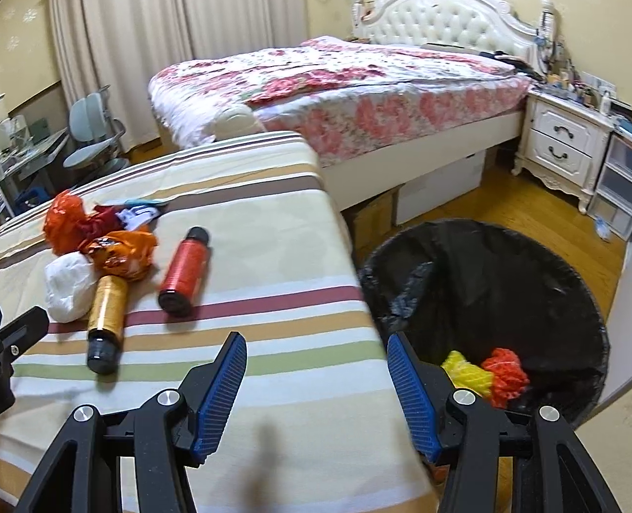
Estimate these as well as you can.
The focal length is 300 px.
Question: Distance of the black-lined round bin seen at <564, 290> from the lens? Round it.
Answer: 26 centimetres

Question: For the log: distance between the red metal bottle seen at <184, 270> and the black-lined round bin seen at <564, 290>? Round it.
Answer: 38 centimetres

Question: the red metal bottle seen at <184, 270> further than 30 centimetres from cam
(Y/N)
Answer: N

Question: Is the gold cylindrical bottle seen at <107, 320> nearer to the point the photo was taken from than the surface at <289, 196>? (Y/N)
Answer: Y

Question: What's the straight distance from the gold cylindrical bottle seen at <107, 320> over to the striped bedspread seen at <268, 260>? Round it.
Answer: 12 centimetres

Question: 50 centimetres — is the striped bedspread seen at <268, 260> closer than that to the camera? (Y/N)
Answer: Y

